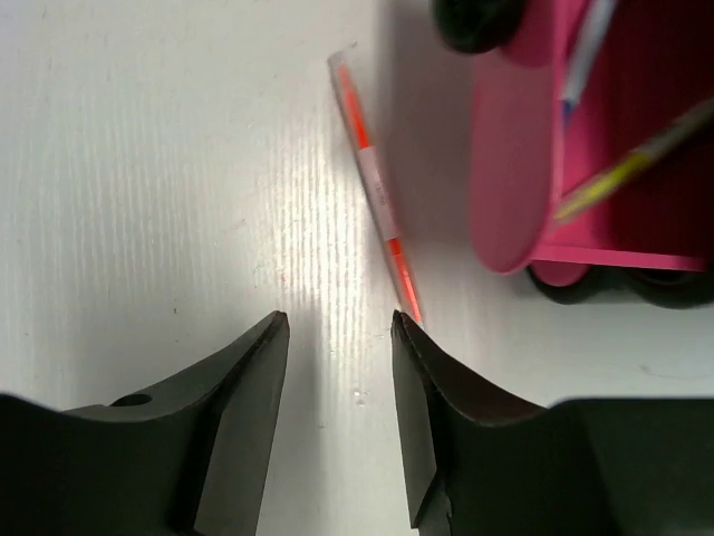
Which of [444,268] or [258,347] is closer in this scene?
[258,347]

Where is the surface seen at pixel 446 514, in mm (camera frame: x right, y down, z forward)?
(15, 40, 72)

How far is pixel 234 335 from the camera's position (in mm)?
211

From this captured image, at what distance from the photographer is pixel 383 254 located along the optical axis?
0.231 metres

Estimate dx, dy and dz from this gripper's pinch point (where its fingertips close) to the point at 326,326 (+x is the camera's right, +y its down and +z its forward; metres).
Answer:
(-0.009, 0.010, 0.073)

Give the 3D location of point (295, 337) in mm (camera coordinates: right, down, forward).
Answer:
(-31, 31, 218)

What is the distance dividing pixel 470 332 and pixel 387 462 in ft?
0.270

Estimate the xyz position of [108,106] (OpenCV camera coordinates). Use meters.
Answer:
(-0.116, -0.078, 0.201)

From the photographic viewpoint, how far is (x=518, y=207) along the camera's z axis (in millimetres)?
135

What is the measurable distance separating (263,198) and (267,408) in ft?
0.417

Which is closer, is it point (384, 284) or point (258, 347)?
point (258, 347)

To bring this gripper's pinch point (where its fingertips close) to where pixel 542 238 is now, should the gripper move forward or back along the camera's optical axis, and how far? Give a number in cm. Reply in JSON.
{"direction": "back", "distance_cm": 2.3}

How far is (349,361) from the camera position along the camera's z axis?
0.224 metres

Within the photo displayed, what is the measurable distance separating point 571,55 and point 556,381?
0.175 metres

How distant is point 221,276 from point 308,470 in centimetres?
10.5

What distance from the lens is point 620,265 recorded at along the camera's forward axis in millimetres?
142

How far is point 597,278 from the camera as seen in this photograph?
20.2cm

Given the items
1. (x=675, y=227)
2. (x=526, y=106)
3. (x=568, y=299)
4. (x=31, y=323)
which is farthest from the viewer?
(x=568, y=299)

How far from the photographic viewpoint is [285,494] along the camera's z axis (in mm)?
213

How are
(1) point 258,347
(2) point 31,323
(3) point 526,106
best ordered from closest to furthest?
1. (1) point 258,347
2. (3) point 526,106
3. (2) point 31,323

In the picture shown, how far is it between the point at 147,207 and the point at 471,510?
19.4cm

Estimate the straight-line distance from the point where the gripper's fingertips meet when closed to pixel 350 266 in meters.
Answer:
0.080

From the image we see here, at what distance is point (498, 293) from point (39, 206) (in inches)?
9.12

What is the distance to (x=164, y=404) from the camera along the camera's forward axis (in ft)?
0.238

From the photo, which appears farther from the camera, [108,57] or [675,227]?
[108,57]

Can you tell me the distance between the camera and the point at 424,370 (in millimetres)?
95

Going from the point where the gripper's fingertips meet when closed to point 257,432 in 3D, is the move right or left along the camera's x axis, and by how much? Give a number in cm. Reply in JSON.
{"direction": "left", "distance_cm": 1.8}
